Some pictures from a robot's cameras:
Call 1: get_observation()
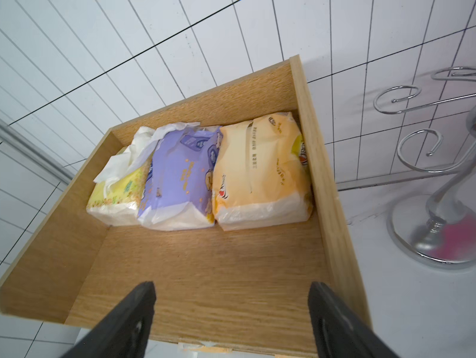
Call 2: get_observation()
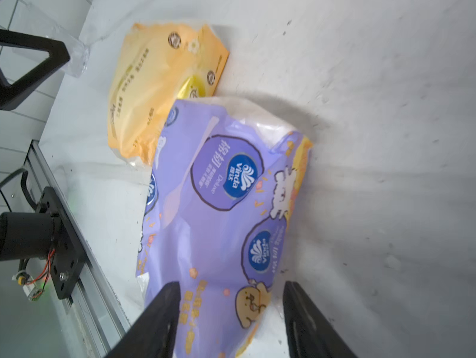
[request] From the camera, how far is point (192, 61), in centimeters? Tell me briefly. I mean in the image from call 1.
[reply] The depth is 38.8 cm.
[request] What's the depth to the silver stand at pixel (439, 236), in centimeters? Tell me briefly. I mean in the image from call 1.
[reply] Around 40.4 cm.
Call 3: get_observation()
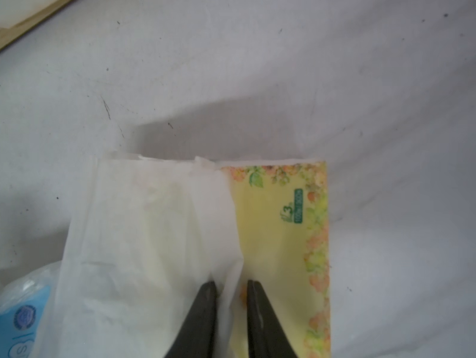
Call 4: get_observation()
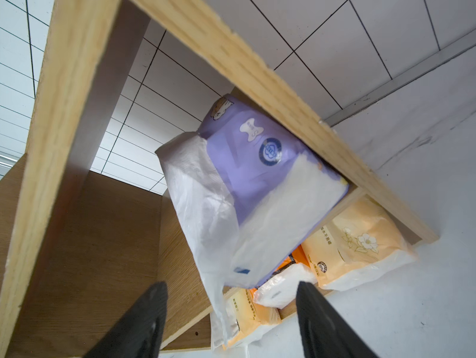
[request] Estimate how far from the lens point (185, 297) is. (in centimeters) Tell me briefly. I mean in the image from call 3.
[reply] Its depth is about 8.9 cm.
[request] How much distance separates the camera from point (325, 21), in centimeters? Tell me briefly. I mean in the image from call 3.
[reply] 13.0 cm.
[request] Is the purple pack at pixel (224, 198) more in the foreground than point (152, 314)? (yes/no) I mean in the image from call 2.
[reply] No
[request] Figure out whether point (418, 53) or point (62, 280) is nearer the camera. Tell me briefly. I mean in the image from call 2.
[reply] Pretty sure it's point (418, 53).
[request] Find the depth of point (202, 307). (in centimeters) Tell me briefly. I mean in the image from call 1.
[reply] Maybe 19.0 cm.
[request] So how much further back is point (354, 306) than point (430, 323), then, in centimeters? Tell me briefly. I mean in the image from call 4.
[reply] 5.1 cm farther.
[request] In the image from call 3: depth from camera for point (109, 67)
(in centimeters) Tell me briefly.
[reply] That's 14.3 cm.
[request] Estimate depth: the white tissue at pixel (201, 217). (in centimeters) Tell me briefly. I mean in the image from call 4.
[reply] The depth is 11.9 cm.
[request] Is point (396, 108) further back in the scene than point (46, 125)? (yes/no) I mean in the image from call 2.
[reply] No
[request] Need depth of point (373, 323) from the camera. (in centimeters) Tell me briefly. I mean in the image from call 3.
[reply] 13.8 cm or so.
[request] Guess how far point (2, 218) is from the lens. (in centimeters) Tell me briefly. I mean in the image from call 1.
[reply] It's roughly 51.8 cm from the lens.
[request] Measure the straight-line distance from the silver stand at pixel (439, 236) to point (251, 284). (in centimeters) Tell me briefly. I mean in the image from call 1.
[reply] Estimated: 44.1 cm.
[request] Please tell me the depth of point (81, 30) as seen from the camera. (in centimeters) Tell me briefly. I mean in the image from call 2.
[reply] The camera is 44.1 cm from point (81, 30).
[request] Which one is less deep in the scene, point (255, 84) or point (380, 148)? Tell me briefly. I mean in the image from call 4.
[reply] Point (255, 84), I think.
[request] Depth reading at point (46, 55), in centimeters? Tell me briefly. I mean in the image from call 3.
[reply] Somewhere near 14.7 cm.
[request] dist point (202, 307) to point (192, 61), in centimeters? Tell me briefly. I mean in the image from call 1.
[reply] Estimated: 38.5 cm.
